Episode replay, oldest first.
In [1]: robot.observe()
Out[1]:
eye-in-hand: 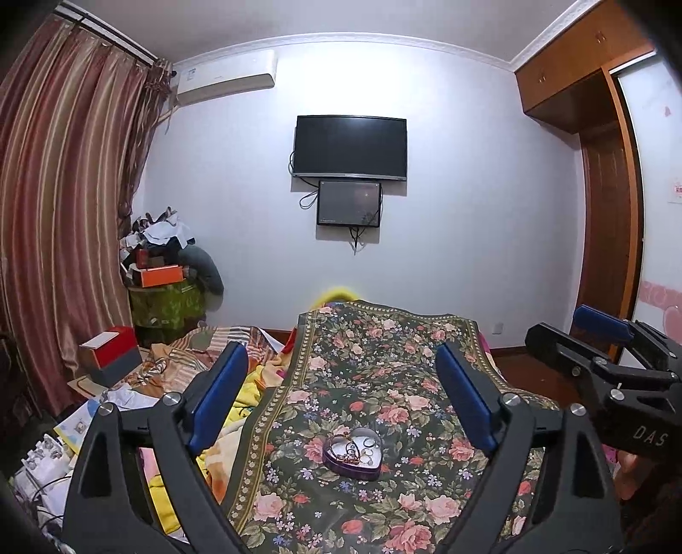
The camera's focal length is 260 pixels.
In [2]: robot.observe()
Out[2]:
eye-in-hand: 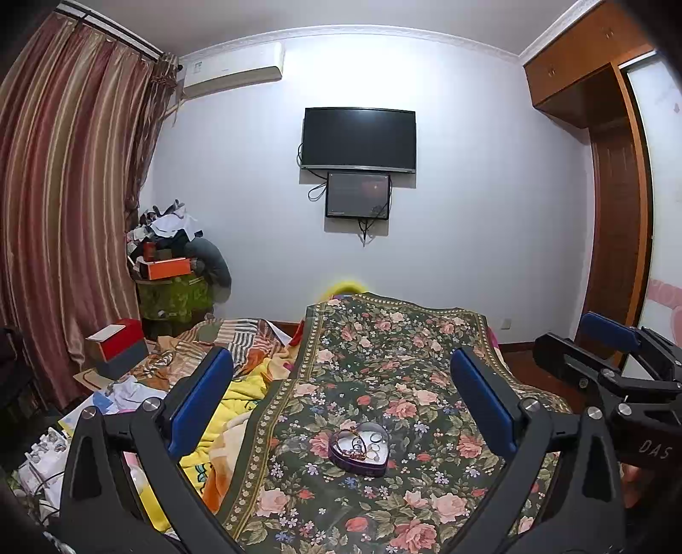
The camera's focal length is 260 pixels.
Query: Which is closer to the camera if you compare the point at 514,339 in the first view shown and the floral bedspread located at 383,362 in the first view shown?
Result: The floral bedspread located at 383,362 in the first view shown
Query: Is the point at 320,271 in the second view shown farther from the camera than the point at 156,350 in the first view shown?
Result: Yes
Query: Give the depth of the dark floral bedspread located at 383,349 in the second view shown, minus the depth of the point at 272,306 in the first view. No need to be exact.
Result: -3 feet
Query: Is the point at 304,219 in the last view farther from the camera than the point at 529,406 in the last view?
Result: Yes
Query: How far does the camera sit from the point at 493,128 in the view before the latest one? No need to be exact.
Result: 5 feet
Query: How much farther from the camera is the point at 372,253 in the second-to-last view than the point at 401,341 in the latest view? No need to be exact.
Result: 3 feet
